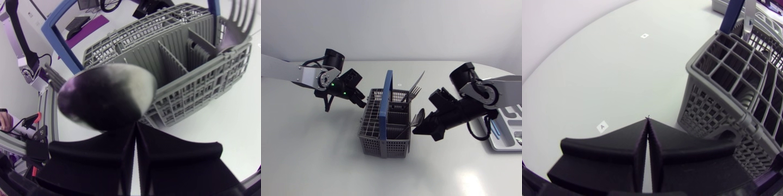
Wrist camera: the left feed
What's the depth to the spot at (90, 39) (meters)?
approx. 0.517 m
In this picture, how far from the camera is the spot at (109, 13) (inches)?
approx. 25.2 in
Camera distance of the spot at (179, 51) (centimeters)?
approx. 16.9 cm
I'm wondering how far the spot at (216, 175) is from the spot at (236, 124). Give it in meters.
approx. 0.188 m
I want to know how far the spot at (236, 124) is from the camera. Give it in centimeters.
approx. 14.6 cm
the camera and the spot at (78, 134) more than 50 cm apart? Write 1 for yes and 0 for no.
0
